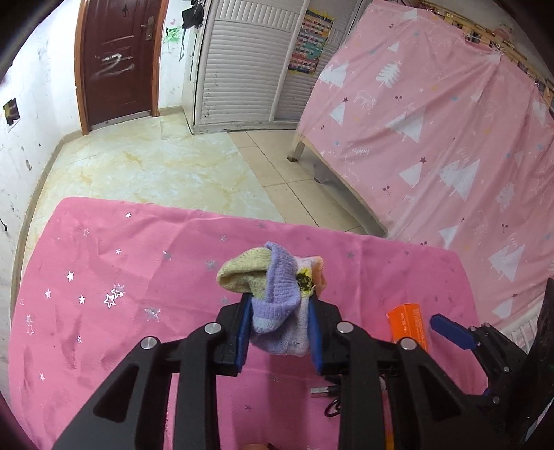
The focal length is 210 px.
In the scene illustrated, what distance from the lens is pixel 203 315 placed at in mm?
138

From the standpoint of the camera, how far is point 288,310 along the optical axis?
0.10 m

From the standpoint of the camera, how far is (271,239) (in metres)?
0.19

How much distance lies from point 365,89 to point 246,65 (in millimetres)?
978

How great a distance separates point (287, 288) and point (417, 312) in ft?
0.46

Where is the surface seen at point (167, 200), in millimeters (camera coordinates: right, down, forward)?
(-656, -208, 1125)

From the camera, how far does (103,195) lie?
101.4 centimetres

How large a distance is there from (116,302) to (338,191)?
1506mm

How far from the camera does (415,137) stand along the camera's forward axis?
2.752 ft

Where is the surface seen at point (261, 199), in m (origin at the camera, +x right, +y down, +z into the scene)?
(-0.102, -0.225, 1.309)

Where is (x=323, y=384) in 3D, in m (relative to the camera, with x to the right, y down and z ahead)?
(0.033, 0.109, 0.126)

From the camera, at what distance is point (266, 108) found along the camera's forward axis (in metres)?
1.74

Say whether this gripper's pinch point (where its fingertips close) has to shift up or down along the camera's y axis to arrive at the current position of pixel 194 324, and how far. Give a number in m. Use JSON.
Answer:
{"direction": "down", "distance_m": 0.027}

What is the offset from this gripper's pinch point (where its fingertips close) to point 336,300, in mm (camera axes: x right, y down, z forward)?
(50, 21, 41)

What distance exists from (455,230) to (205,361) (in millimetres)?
1117

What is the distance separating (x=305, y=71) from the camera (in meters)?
1.55

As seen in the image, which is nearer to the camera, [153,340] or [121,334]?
[153,340]

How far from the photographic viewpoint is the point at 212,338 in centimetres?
7.1

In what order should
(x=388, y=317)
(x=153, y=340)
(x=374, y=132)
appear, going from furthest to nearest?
(x=374, y=132), (x=388, y=317), (x=153, y=340)

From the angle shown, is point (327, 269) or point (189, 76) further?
point (189, 76)

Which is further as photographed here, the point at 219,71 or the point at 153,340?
the point at 219,71

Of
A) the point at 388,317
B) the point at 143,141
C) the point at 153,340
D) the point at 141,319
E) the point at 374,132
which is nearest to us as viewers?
the point at 153,340

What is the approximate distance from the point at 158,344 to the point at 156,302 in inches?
3.18

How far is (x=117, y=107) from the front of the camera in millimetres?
1413

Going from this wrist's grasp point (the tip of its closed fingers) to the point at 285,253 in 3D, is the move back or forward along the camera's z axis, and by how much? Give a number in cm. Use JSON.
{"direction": "back", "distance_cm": 1.8}

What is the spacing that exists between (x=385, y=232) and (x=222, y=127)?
157.8 centimetres

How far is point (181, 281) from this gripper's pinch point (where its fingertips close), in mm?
75
